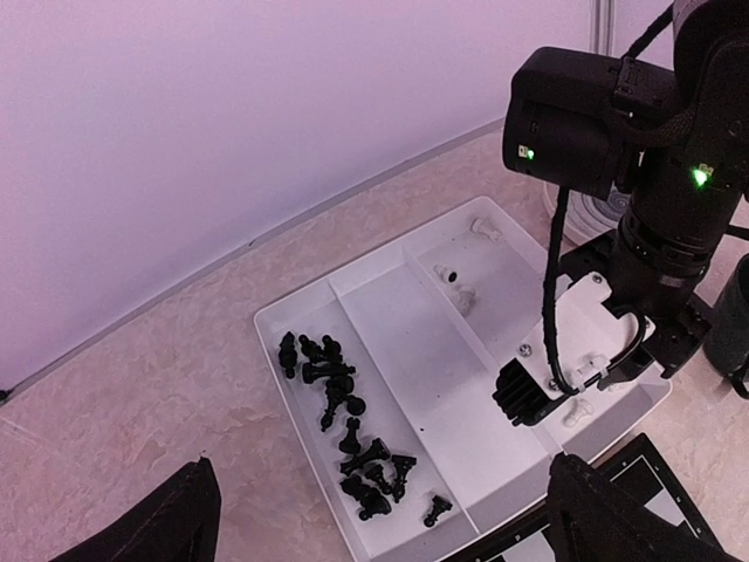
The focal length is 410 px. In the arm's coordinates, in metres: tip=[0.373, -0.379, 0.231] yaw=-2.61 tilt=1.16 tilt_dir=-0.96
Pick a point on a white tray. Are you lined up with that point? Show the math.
White tray: at (427, 362)
Where the gripper would land, going straight down: (434, 541)
Gap right in the image: about 0.005 m
Gap up in the image: about 0.151 m
Image right, in the arm's axes = (cos(yaw), sin(yaw)) = (cos(-2.61), sin(-2.61)) = (-0.862, -0.507)
Image up, in the arm's axes = (-sin(yaw), cos(yaw)) = (0.507, -0.862)
Move = gap right * image right + gap up * image up = 0.005 * (-0.862, -0.507) + 0.151 * (0.507, -0.862) = (0.072, -0.133) m
New position = tip + move = (0.373, -0.379) + (0.072, -0.133) = (0.445, -0.512) m
Length of the move = sqrt(0.072^2 + (-0.133)^2) = 0.151 m
Lined up (within 0.02 m)? 0.151 >= 0.02, so no
